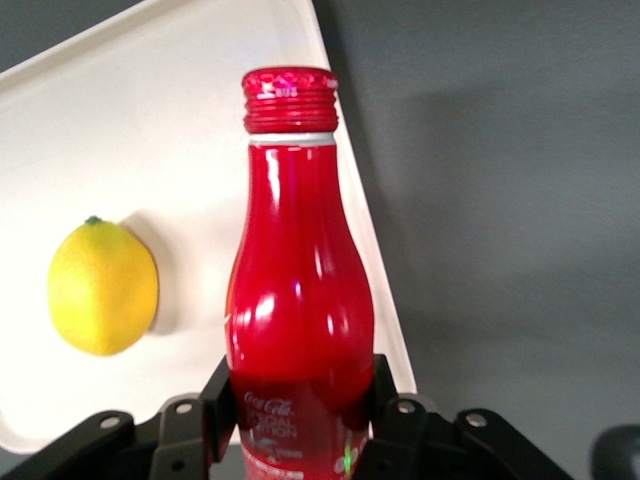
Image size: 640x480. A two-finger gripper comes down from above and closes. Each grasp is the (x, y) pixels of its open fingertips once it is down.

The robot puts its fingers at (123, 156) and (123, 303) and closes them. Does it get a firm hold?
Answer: No

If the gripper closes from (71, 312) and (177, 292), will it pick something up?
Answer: Yes

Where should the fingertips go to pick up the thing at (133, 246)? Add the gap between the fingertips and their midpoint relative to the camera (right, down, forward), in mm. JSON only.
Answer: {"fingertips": [[128, 213], [130, 350]], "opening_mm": 89, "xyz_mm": [-115, 27, 227]}

